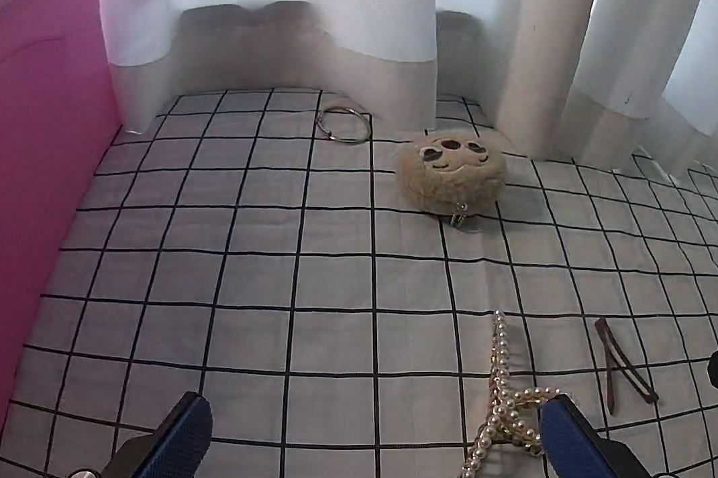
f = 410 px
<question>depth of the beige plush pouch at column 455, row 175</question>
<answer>About 254 millimetres</answer>
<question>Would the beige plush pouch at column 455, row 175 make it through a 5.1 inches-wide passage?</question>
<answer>Yes</answer>
